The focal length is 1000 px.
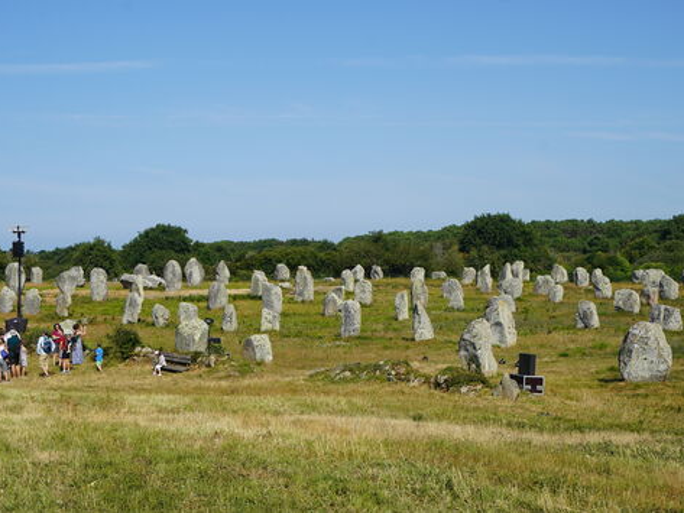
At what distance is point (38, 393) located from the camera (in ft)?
89.6

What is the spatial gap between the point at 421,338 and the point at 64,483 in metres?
31.4

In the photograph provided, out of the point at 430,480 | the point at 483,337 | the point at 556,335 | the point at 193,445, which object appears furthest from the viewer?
the point at 556,335

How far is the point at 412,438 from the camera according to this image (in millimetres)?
19534

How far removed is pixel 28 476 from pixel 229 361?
20.8m

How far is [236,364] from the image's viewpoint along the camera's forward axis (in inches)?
1411

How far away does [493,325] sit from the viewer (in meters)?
44.8

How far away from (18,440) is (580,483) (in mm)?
10361

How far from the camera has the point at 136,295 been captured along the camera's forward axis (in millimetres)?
54740

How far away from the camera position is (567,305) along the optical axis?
6475 cm

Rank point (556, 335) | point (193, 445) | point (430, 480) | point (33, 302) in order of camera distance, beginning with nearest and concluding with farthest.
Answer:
point (430, 480) < point (193, 445) < point (556, 335) < point (33, 302)

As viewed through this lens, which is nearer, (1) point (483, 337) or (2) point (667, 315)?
(1) point (483, 337)

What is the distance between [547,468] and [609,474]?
0.99 meters

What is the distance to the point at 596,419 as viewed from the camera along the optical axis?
24218 millimetres

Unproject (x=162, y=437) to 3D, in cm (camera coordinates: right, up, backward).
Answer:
(-345, -348, -1916)

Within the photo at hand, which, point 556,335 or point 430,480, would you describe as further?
point 556,335

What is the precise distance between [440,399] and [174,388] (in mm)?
8662

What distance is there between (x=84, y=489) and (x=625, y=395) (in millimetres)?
18831

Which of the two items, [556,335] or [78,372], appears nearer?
[78,372]

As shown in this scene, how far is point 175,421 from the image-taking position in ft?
71.3

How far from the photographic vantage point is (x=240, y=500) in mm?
14179

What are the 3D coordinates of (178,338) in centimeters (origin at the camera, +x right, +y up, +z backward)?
(-687, -347, -4189)

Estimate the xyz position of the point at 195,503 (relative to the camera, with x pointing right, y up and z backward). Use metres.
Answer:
(-2.05, -3.48, -14.01)
